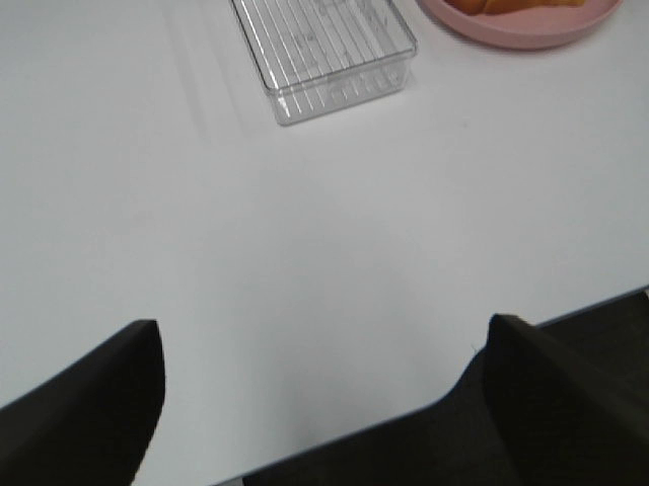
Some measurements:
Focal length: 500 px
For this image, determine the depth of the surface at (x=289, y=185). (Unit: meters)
0.413 meters
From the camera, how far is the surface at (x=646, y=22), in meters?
0.485 meters
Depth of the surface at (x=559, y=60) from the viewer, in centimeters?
46.7 centimeters
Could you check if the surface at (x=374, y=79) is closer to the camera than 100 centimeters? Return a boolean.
True
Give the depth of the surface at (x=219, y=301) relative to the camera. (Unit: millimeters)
368 millimeters
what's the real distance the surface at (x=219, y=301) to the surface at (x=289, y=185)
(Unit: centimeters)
11.0 centimeters
